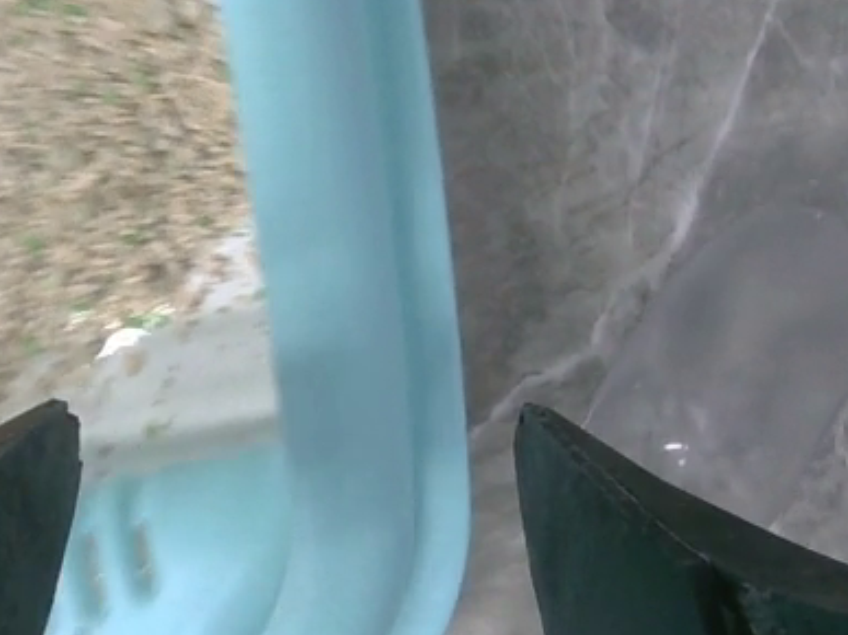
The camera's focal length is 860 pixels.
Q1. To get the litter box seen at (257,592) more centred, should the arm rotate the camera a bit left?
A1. yes

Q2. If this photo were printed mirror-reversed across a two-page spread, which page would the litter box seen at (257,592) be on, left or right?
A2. right

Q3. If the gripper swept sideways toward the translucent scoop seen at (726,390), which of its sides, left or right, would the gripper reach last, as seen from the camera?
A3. right

